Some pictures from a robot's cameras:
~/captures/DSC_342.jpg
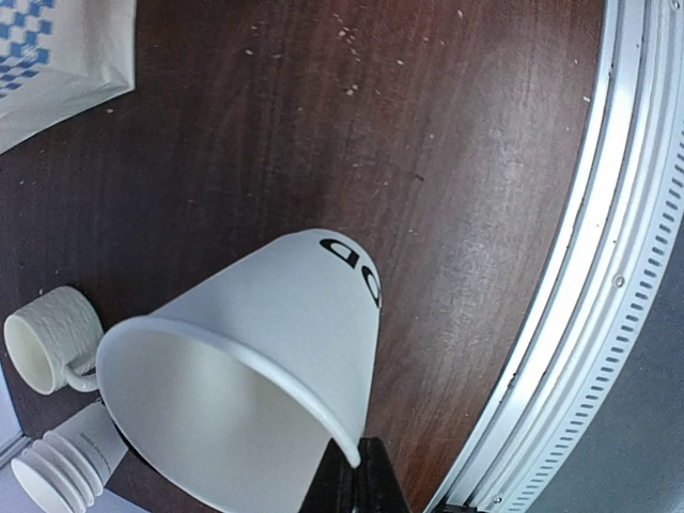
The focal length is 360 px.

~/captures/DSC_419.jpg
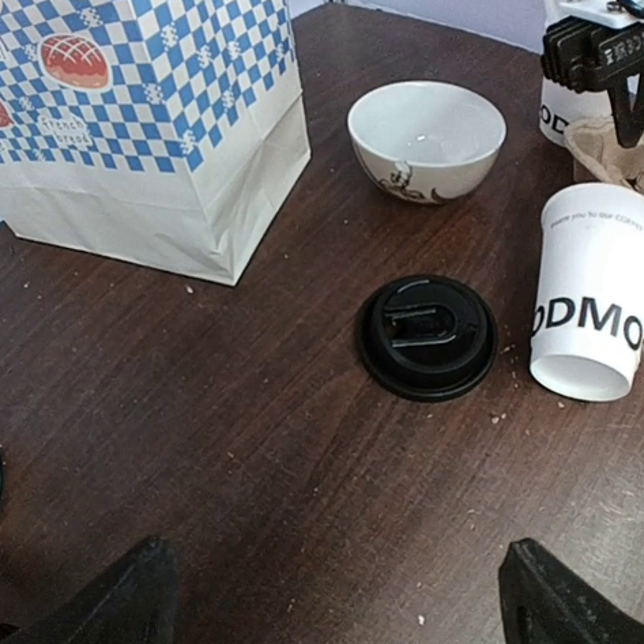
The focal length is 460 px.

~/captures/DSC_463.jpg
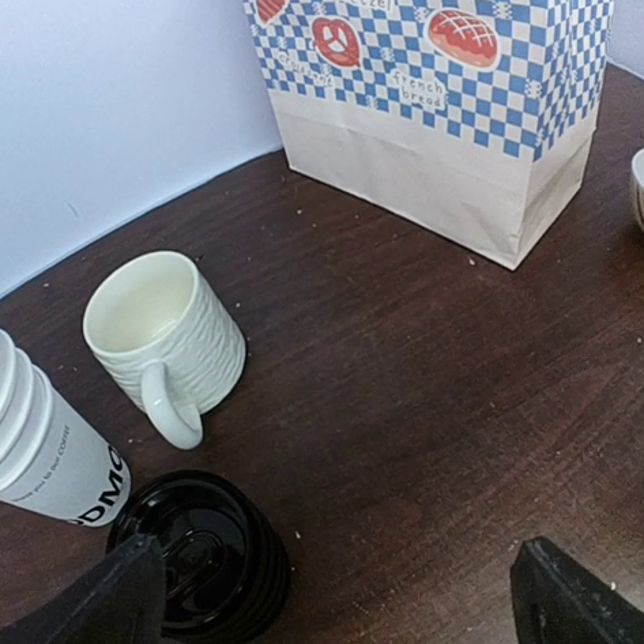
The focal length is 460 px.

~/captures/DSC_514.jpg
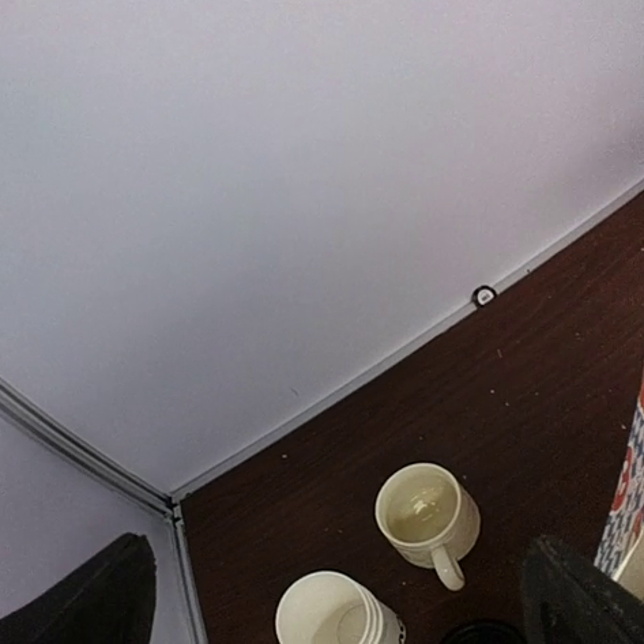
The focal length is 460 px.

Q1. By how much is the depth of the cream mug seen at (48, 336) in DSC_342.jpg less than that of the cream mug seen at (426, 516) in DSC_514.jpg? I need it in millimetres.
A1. 230 mm.

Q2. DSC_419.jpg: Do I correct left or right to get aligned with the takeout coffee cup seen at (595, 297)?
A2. Right.

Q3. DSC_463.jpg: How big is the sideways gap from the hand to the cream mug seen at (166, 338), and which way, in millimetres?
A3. Left by 106 mm.

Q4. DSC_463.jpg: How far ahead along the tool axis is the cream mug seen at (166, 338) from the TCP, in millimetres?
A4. Approximately 177 mm.

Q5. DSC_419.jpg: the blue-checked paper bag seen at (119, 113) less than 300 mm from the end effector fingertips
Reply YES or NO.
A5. YES.

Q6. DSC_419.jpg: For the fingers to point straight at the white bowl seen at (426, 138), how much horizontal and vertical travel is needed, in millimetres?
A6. Right by 72 mm, up by 87 mm.

